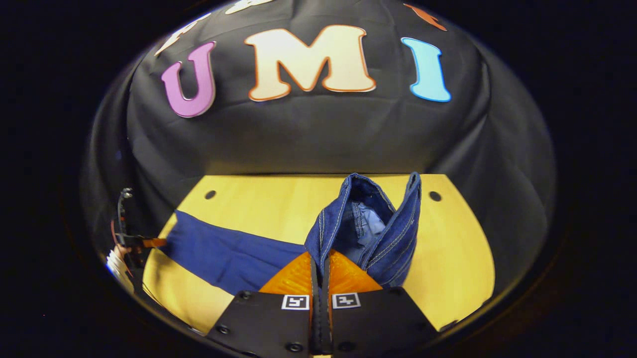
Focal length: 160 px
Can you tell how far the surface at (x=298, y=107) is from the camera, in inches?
Approximately 16.7 inches.
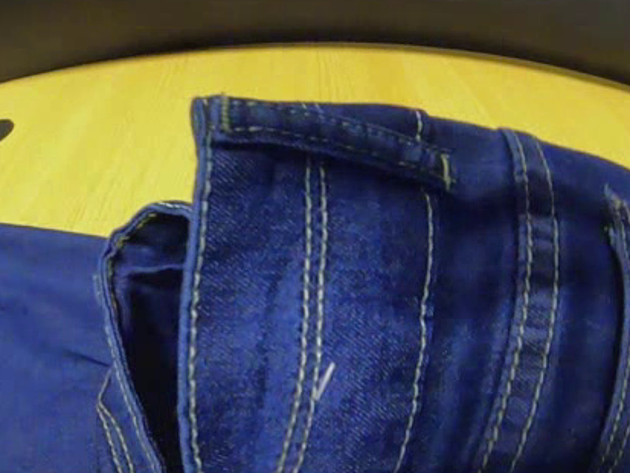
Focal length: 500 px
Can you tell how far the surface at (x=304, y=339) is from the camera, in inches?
Approximately 4.5 inches.
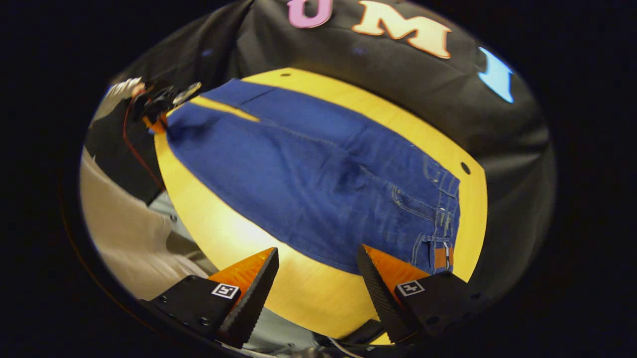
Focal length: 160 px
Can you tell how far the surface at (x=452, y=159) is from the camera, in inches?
Approximately 12.9 inches.
